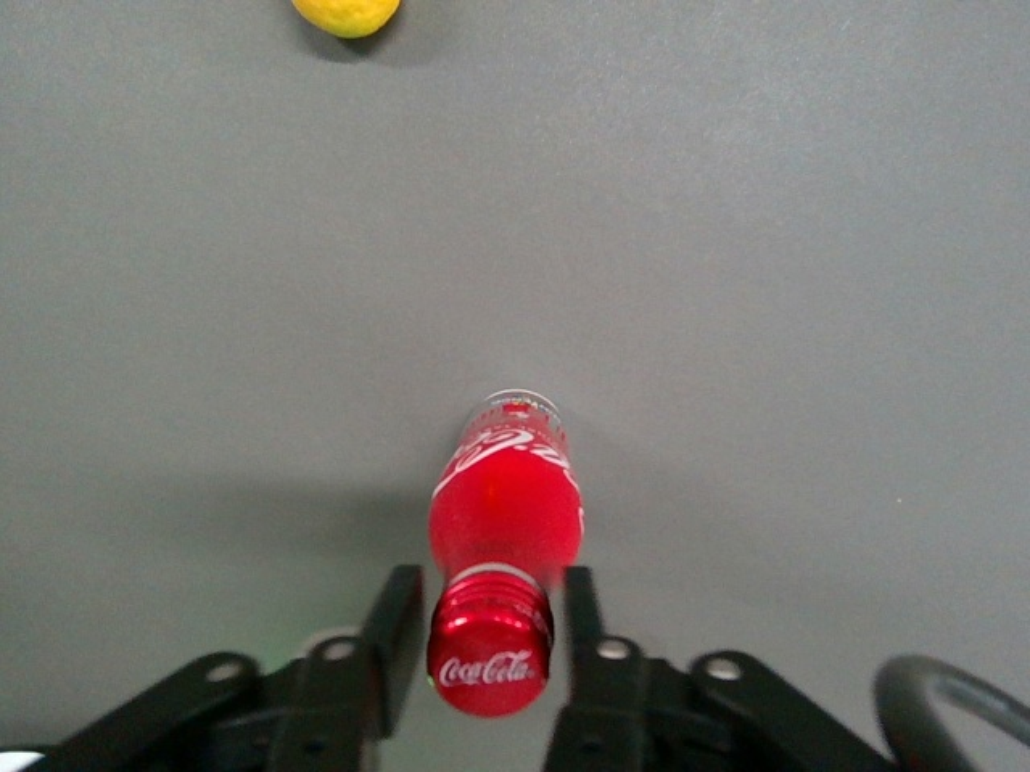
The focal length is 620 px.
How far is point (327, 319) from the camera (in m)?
0.302
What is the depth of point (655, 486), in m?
0.318
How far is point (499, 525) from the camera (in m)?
0.164
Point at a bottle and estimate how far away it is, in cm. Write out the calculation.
Location: (506, 510)
Opposite edges: (433, 552), (575, 554)
Size in pixels = √((575 - 433)² + (554 - 552)²) = 142 px
Actual size ≈ 3.9 cm
Depth = focal length · actual size / size in pixels = 620 · 3.9 / 142 = 17.0 cm
